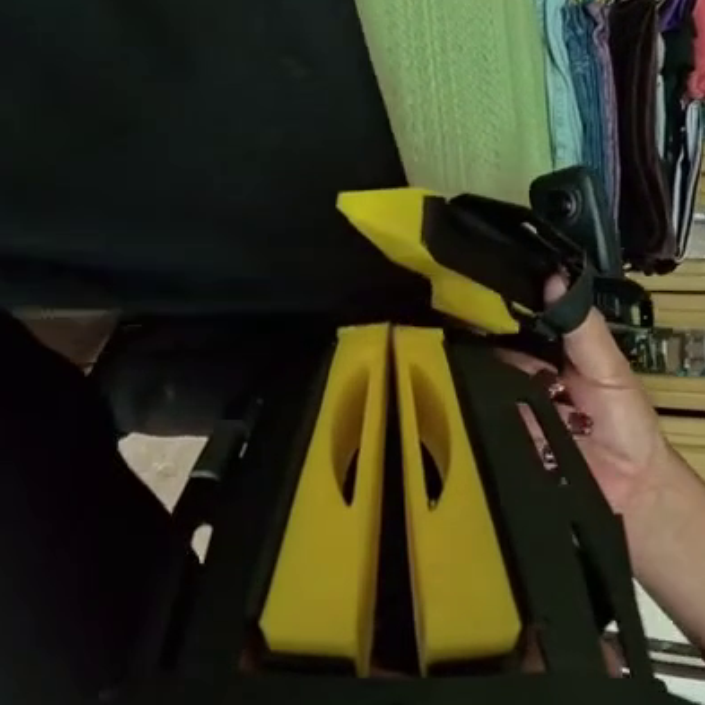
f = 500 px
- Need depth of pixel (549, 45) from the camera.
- Estimated at 98.1cm.
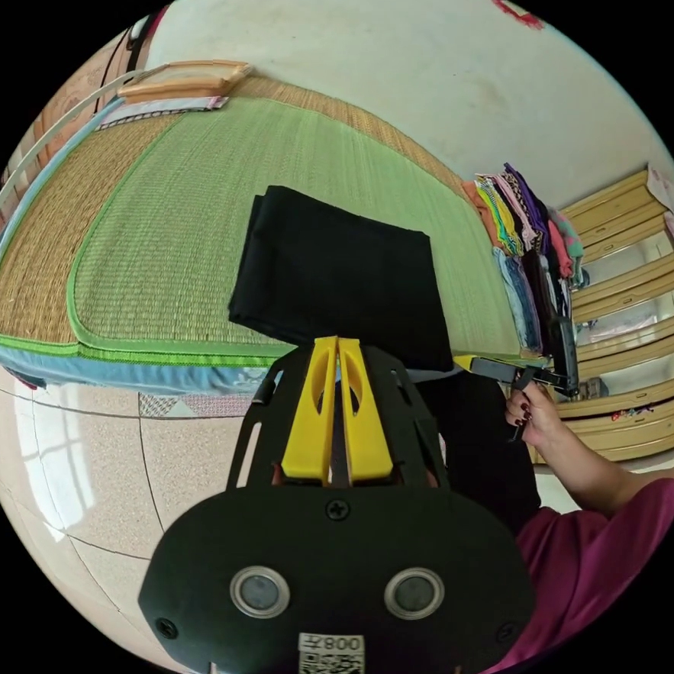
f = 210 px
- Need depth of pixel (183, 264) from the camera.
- Estimated at 33.0cm.
